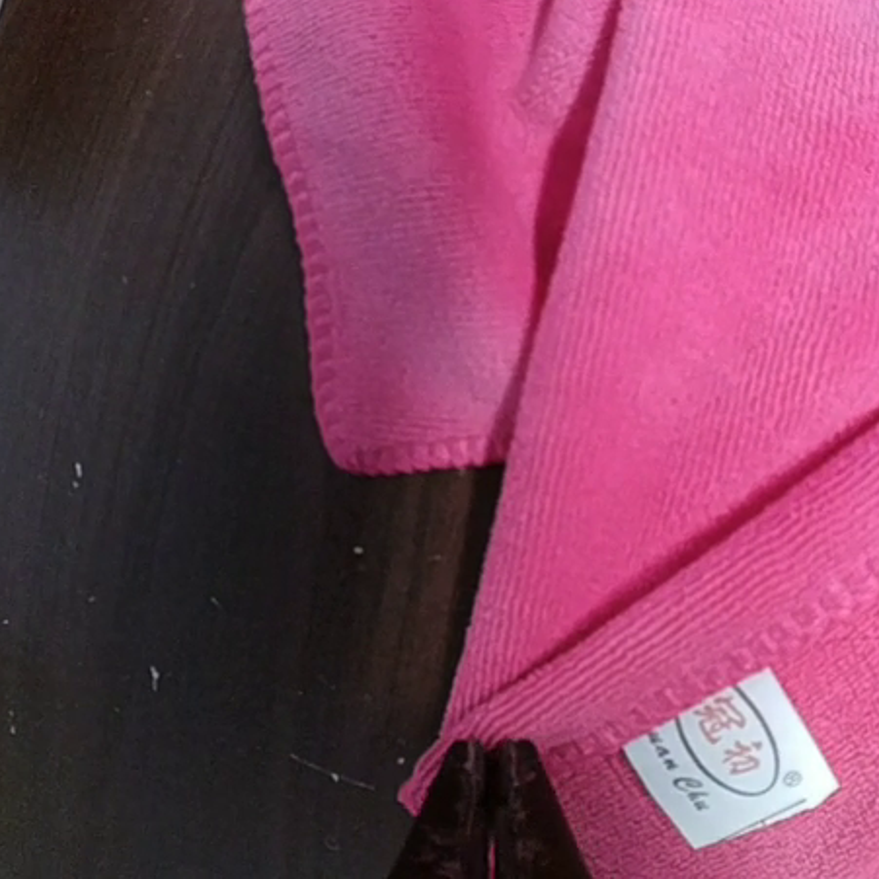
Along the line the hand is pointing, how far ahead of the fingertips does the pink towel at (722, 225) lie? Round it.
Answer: approximately 2 centimeters
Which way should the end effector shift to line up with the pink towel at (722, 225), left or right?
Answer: right
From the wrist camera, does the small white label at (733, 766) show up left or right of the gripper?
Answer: right
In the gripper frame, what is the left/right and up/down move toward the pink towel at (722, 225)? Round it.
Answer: right: 3 centimeters / up: 8 centimeters
